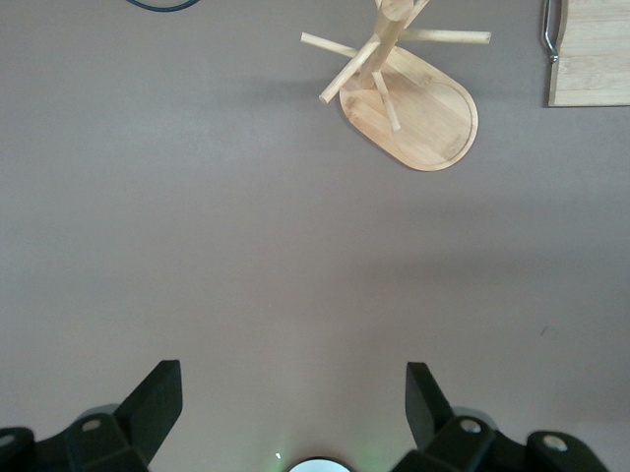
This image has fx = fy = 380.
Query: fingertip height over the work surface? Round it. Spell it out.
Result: forty-six centimetres
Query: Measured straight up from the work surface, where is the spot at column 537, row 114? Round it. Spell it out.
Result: zero centimetres
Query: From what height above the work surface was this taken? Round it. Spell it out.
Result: sixty centimetres
